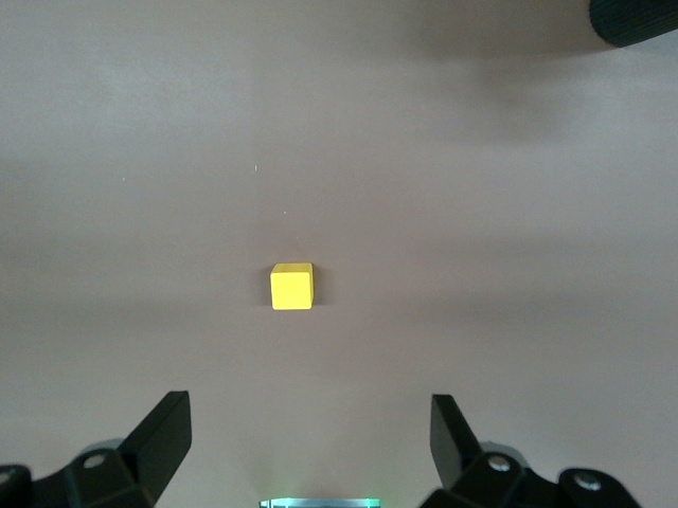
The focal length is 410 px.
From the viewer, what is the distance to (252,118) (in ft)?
1.67

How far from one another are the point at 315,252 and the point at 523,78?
0.34m

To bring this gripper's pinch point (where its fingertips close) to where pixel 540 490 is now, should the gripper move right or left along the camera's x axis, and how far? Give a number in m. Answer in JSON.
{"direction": "right", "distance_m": 0.060}

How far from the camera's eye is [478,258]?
0.55 m

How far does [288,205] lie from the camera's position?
53.5cm

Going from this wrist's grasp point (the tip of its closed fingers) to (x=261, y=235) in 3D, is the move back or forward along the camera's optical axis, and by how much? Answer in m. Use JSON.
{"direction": "forward", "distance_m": 0.381}

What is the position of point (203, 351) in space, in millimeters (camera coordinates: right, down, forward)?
(-198, 138, 587)

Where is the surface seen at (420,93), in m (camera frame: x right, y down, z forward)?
(0.096, -0.199, 0.500)

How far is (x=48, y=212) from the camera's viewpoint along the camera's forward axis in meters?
0.54

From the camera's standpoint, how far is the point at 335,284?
56.2 centimetres

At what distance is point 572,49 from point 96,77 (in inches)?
22.73

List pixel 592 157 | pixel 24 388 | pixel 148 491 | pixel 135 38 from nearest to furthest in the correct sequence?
pixel 148 491
pixel 135 38
pixel 592 157
pixel 24 388

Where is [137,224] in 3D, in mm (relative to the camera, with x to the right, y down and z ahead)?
(-271, -41, 541)

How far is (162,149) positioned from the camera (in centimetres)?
51.7

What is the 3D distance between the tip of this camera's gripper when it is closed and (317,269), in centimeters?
39.5

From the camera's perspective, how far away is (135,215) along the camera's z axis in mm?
538

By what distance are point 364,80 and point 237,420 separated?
512mm

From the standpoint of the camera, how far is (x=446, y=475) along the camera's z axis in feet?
0.42

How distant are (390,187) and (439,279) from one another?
0.469ft

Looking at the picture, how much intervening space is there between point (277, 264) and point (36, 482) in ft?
1.49

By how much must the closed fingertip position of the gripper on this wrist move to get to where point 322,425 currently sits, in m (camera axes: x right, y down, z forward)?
(-0.018, 0.198, 0.454)

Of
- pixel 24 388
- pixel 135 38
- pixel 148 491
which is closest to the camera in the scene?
pixel 148 491

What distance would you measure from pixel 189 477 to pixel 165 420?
624mm

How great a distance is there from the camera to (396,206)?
53.5 centimetres

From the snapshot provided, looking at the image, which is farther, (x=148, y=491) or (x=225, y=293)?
(x=225, y=293)

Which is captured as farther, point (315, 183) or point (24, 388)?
point (24, 388)

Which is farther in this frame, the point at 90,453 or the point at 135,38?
the point at 135,38
